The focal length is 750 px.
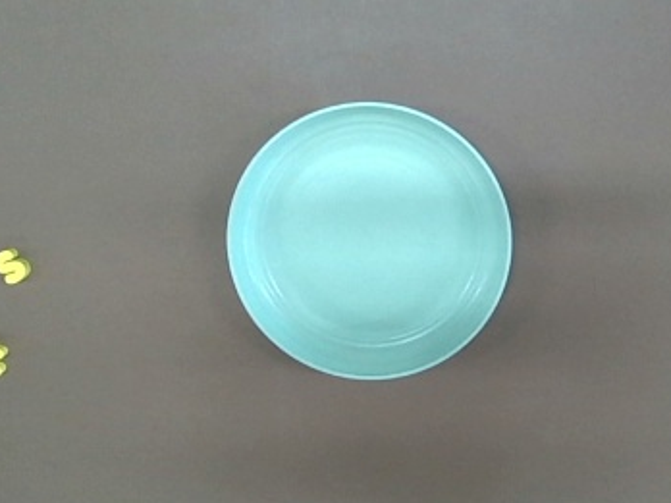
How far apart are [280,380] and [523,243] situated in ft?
0.69

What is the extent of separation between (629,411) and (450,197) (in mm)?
218

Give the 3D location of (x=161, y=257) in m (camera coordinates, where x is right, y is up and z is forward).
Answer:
(-0.128, -0.005, 0.566)

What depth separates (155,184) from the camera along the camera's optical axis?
0.55 m

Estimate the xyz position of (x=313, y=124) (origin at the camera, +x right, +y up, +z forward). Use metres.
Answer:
(-0.014, 0.086, 0.515)

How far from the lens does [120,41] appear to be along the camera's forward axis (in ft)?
1.74

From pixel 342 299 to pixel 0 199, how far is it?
10.27 inches

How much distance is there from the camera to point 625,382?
0.55 meters

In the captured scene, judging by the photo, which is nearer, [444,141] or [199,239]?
[444,141]

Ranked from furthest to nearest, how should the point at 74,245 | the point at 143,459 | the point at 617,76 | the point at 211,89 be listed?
1. the point at 143,459
2. the point at 74,245
3. the point at 211,89
4. the point at 617,76

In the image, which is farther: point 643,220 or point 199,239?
point 199,239

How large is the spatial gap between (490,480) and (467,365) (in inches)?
3.97

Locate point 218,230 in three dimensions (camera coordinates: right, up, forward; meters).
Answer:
(-0.084, 0.015, 0.556)

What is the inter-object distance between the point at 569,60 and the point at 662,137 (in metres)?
0.09

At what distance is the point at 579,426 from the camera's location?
0.56 metres

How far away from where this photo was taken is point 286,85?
1.724 feet

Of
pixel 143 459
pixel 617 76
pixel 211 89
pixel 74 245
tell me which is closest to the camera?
pixel 617 76

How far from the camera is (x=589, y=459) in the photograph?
56.5cm

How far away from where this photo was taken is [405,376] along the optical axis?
0.57m

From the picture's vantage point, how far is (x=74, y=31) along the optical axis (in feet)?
1.75

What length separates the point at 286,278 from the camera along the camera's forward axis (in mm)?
553

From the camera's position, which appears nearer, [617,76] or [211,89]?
[617,76]
